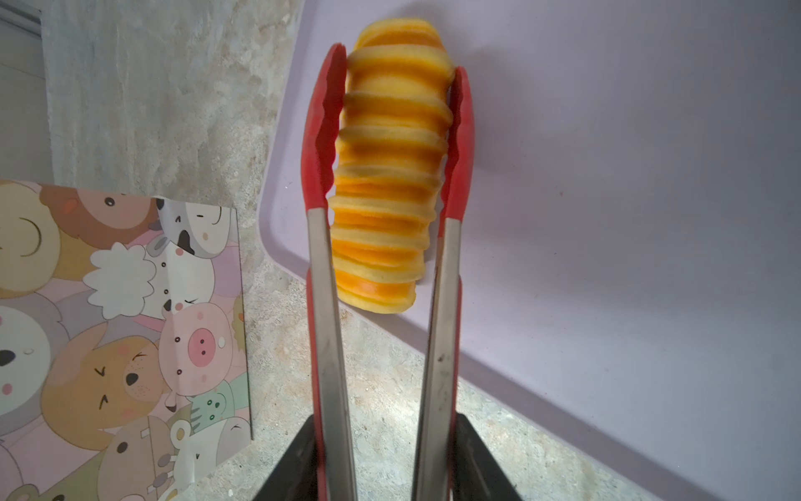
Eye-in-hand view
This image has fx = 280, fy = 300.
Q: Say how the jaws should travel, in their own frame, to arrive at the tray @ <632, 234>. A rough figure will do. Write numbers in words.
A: Right: twelve centimetres; up: four centimetres; forward: six centimetres
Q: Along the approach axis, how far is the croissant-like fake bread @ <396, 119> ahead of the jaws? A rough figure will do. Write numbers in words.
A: Eight centimetres
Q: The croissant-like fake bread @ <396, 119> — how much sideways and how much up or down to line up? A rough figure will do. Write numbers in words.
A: Right: one centimetre; up: nine centimetres
